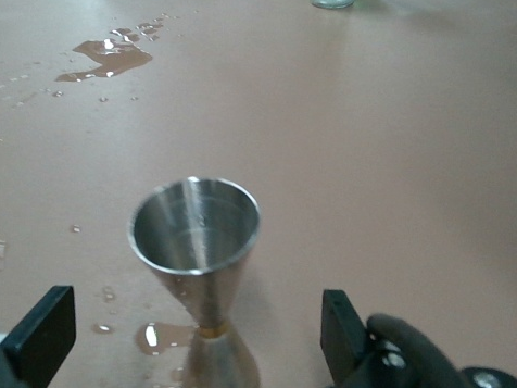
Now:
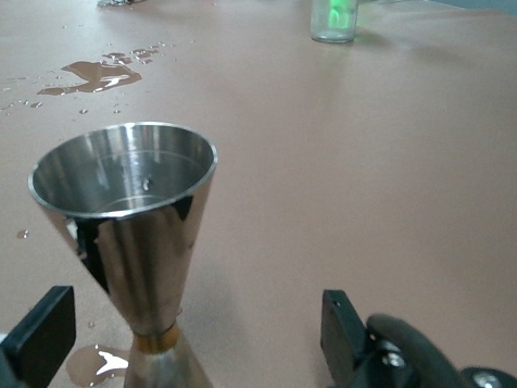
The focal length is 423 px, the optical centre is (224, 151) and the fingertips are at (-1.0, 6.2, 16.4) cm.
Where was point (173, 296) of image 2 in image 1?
[227, 302]
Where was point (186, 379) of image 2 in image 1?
[234, 354]
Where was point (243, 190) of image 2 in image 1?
[259, 178]
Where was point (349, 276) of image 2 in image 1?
[353, 258]
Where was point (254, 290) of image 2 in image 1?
[275, 272]
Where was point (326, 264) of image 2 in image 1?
[333, 247]
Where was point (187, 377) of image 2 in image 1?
[235, 353]
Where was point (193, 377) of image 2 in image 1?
[240, 353]
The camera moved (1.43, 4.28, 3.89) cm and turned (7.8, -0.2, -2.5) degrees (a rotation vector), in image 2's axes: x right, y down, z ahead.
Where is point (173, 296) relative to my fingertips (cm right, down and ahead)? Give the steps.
Same point in image 1: (227, 302)
Lens distortion: small
Without the rotation = (227, 302) rotated by (-7.8, 0.2, 2.5) degrees = (220, 371)
Shift in y = 371 - 296 = 75 px
Pixels from centre = 371 - 151 = 220 px
Depth = (focal length × move down - pixels from centre × move ahead) / shift = (423 × 4.28 - 220 × 3.89) / 75 = (1810.44 - 855.8) / 75 = 954.64 / 75 = 12.7 cm
Right of the camera = (x - centre x) × depth / focal length = (173 - 224) × 12.7 / 423 = -1.5 cm
Down from the camera = (y - centre y) × depth / focal length = (296 - 151) × 12.7 / 423 = 4.4 cm
From the fingertips = (right, down, depth) - fingertips = (-1.5, 4.4, 12.7) - (-1.0, 6.2, 16.4) = (-0.5, -1.8, -3.7) cm
Between the fingers? no
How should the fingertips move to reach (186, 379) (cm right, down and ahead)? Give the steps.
Same point in image 1: (234, 354)
Lens distortion: small
Without the rotation = (234, 354) rotated by (-7.8, 0.2, 2.5) degrees = (225, 431)
Shift in y = 431 - 379 = 52 px
Pixels from centre = 431 - 151 = 280 px
Depth = (focal length × move down - pixels from centre × move ahead) / shift = (423 × 4.28 - 280 × 3.89) / 52 = (1810.44 - 1089.2) / 52 = 721.24 / 52 = 13.9 cm
Right of the camera = (x - centre x) × depth / focal length = (186 - 224) × 13.9 / 423 = -1.2 cm
Down from the camera = (y - centre y) × depth / focal length = (379 - 151) × 13.9 / 423 = 7.5 cm
From the fingertips = (right, down, depth) - fingertips = (-1.2, 7.5, 13.9) - (-1.0, 6.2, 16.4) = (-0.2, 1.3, -2.5) cm
Between the fingers? maybe
